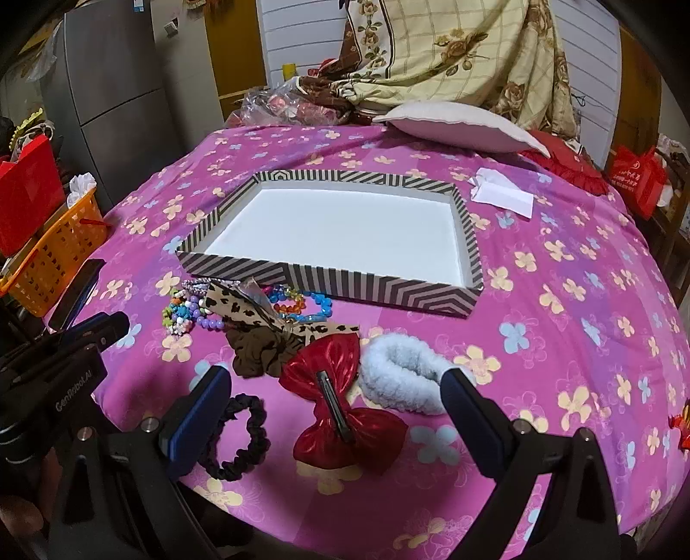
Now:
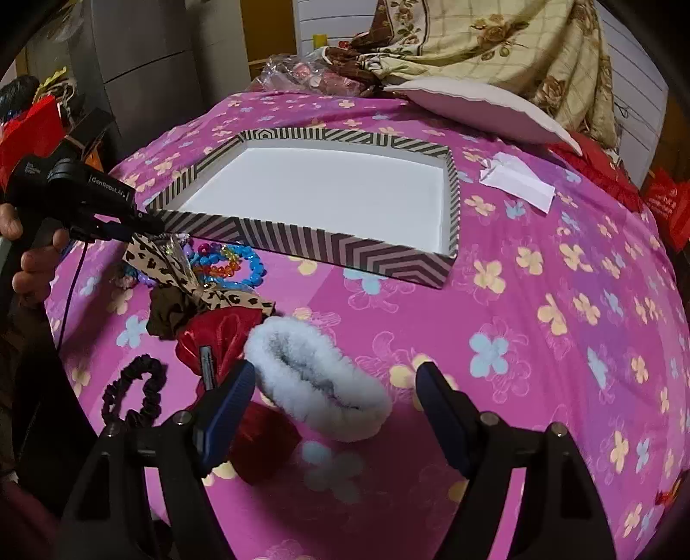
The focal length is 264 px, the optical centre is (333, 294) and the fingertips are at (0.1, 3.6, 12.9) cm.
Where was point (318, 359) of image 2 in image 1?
[424, 358]
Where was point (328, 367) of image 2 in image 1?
[432, 362]
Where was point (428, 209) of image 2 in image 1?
[444, 244]
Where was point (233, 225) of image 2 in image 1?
[281, 270]
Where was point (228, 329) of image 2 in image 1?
[334, 353]
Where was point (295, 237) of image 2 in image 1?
[344, 280]
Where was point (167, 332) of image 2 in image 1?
[259, 369]
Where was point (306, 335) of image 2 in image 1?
[410, 343]
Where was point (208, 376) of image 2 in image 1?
[332, 395]
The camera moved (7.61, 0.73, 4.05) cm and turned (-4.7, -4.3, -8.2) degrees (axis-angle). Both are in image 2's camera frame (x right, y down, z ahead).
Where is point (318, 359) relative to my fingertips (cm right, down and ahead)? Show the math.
Match in image 1: (424, 358)
Lens distortion: small
Without the rotation = (424, 358) rotated by (4.7, 4.3, 8.2) degrees = (436, 351)
Shift in x = 436 − 318 = 118 px
Pixels from centre = 436 − 333 = 103 px
Depth = (focal length × move right − pixels from centre × move ahead) ÷ shift = (264 × 7.61 − 103 × 4.05) ÷ 118 = (2009.04 − 417.15) ÷ 118 = 1591.89 ÷ 118 = 13.5 cm
Right of the camera = (x − centre x) × depth ÷ focal length = (318 − 333) × 13.5 ÷ 264 = -0.8 cm
Down from the camera = (y − centre y) × depth ÷ focal length = (359 − 294) × 13.5 ÷ 264 = 3.3 cm
From the fingertips = (right, down, depth) − fingertips = (-0.8, 3.3, 13.5) − (0.1, 3.6, 12.9) = (-0.9, -0.3, 0.6) cm
Between the fingers? maybe
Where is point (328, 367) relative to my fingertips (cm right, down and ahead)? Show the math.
Match in image 1: (432, 362)
Lens distortion: small
Without the rotation = (432, 362) rotated by (4.7, 4.3, 8.2) degrees = (444, 356)
Shift in x = 444 − 328 = 116 px
Pixels from centre = 444 − 333 = 111 px
Depth = (focal length × move right − pixels from centre × move ahead) ÷ shift = (264 × 7.61 − 111 × 4.05) ÷ 116 = (2009.04 − 449.55) ÷ 116 = 1559.49 ÷ 116 = 13.4 cm
Right of the camera = (x − centre x) × depth ÷ focal length = (328 − 333) × 13.4 ÷ 264 = -0.3 cm
Down from the camera = (y − centre y) × depth ÷ focal length = (367 − 294) × 13.4 ÷ 264 = 3.7 cm
From the fingertips = (right, down, depth) − fingertips = (-0.3, 3.7, 13.4) − (0.1, 3.6, 12.9) = (-0.4, 0.1, 0.5) cm
Between the fingers? yes
